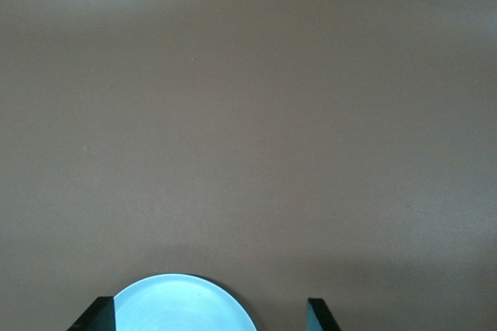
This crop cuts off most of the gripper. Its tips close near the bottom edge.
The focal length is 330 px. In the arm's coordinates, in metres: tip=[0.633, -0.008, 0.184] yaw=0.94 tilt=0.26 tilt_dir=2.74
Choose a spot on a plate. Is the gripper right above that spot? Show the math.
Plate: pixel (180, 307)
Going straight down, the gripper lands at: (233, 279)
Offset right in the picture ≈ -0.057 m
Offset up in the picture ≈ -0.028 m
Picture right, in the arm's axes = (cos(yaw), sin(yaw)) = (cos(0.94), sin(0.94)) = (0.590, 0.808)
Picture up, in the arm's axes = (-sin(yaw), cos(yaw)) = (-0.808, 0.590)
Move = offset right * picture right + offset up * picture up = -0.057 * (0.590, 0.808) + (-0.028) * (-0.808, 0.590) = (-0.011, -0.063) m
New position = tip + move = (0.633, -0.008) + (-0.011, -0.063) = (0.622, -0.071) m
Distance to move = sqrt((-0.011)^2 + (-0.063)^2) = 0.064 m
Lined up (within 0.02 m)? 0.064 >= 0.02, so no
